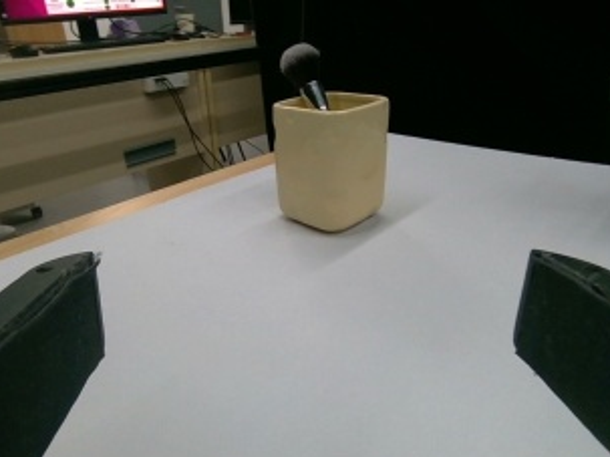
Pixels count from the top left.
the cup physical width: 10.0 cm
